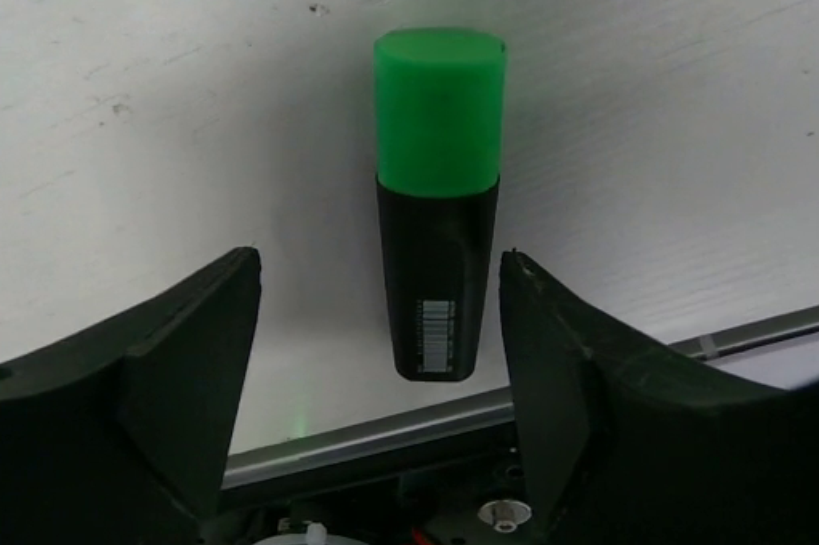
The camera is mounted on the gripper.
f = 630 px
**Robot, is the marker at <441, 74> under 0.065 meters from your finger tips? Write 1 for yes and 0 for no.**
1

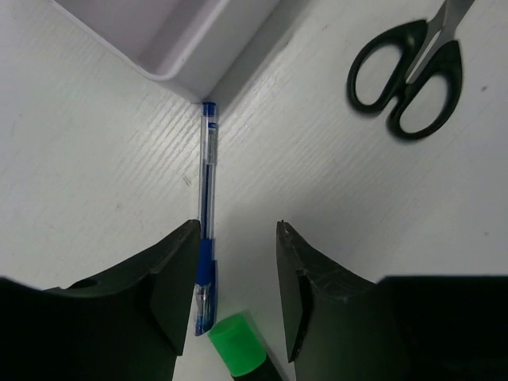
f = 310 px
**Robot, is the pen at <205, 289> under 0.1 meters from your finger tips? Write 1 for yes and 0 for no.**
1

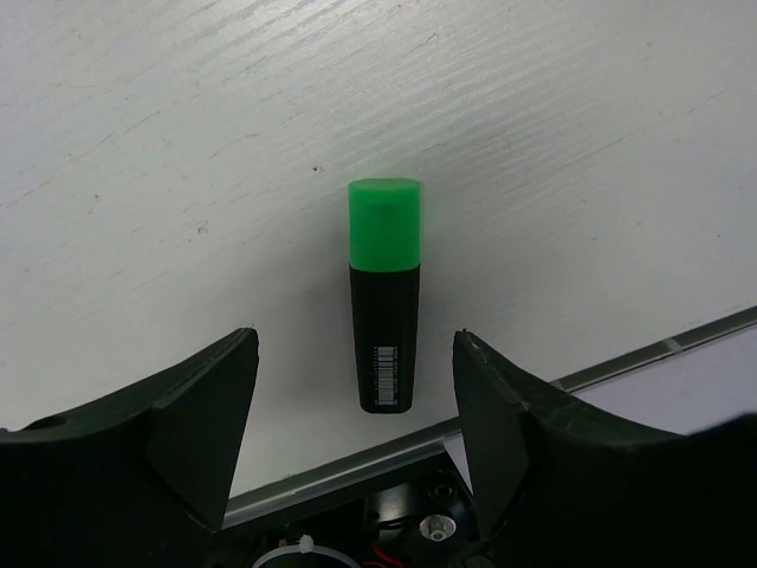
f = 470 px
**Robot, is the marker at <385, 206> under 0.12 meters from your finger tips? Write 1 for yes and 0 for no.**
1

